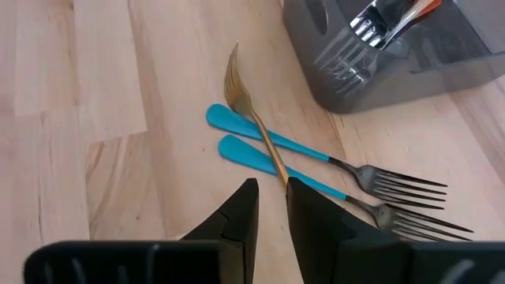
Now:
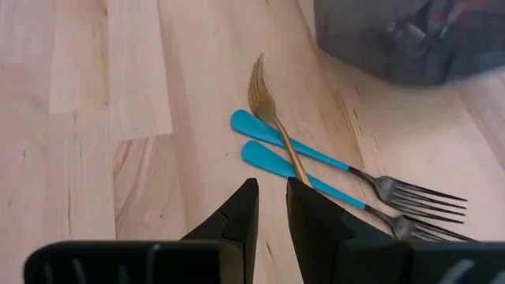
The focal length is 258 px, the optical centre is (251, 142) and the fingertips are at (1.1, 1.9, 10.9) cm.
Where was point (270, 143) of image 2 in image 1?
[247, 136]
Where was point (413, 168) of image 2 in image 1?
[395, 156]
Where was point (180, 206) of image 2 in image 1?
[156, 207]
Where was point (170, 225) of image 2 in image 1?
[147, 227]
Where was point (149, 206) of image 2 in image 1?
[124, 208]
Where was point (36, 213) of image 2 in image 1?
[4, 221]
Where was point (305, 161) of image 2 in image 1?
[284, 154]
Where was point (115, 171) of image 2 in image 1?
[87, 174]
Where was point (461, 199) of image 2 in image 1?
[441, 185]
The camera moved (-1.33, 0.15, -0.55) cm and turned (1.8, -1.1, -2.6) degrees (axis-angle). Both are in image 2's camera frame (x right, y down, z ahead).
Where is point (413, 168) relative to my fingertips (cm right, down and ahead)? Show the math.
Match in image 1: (395, 156)
Lens distortion: small, but there's too little parallax to triangulate reliably
Estimated depth ≈ 20.1 cm
Right of the camera ≈ 12.8 cm
Down from the camera ≈ 2.0 cm
Offset = (right, down, depth) - fingertips = (12.8, 2.0, 20.1) - (1.1, 1.9, 10.9) = (11.7, 0.1, 9.2) cm
Between the fingers? no
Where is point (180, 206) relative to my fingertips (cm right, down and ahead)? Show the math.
Match in image 1: (156, 207)
Lens distortion: small
With the camera's turn undone = (156, 207) rotated by (-1.8, 1.1, 2.6) degrees = (158, 211)
Parallax in x = 158 - 180 = -22 px
Pixels from centre = 158 - 251 = -93 px
Depth = (focal length · move right - pixels from centre · move ahead) / parallax = (258 · (-1.33) - (-93) · (-0.55)) / (-22) = (-343.14 - 51.15) / (-22) = -394.29 / (-22) = 17.9 cm
Right of the camera = (x - centre x) · depth / focal length = (180 - 251) · 17.9 / 258 = -4.9 cm
Down from the camera = (y - centre y) · depth / focal length = (206 - 142) · 17.9 / 258 = 4.4 cm
Offset = (right, down, depth) - fingertips = (-4.9, 4.4, 17.9) - (1.1, 1.9, 10.9) = (-6.0, 2.5, 7.0) cm
Between the fingers? no
